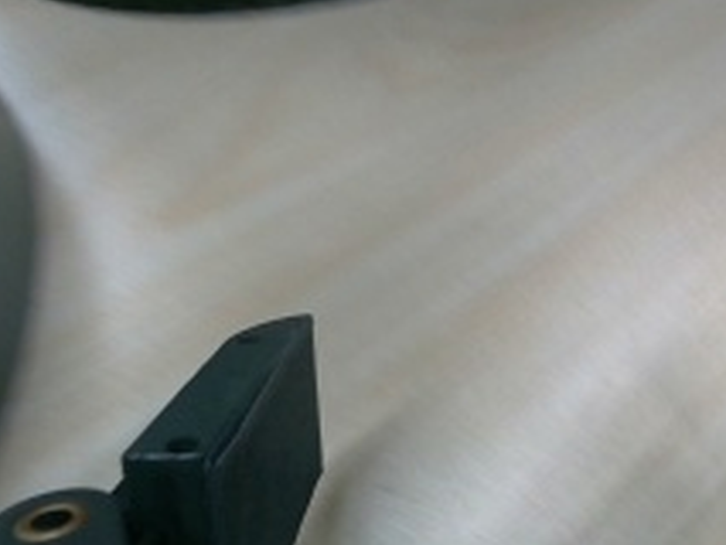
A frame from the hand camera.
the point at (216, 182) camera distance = 158 mm
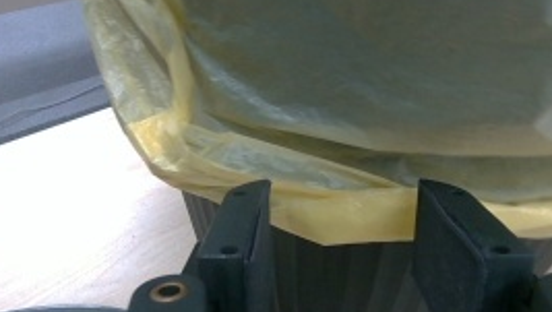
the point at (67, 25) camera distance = 2070 mm
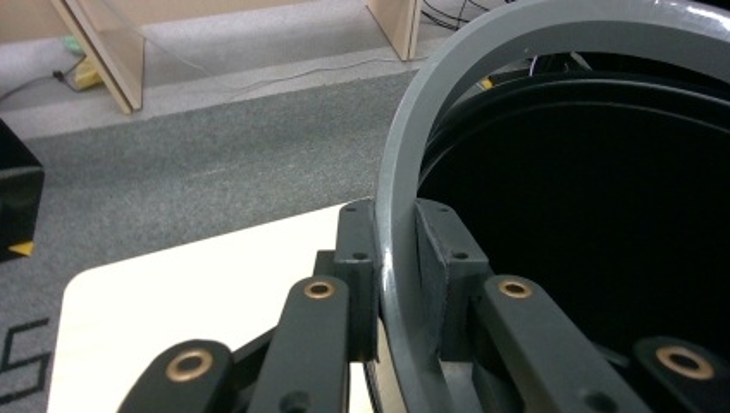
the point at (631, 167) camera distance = 188 mm
